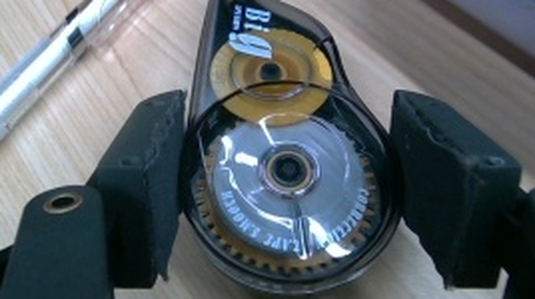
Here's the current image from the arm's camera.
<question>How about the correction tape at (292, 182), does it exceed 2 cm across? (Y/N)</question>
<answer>Y.</answer>
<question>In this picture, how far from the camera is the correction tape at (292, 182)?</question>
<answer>~8.6 cm.</answer>
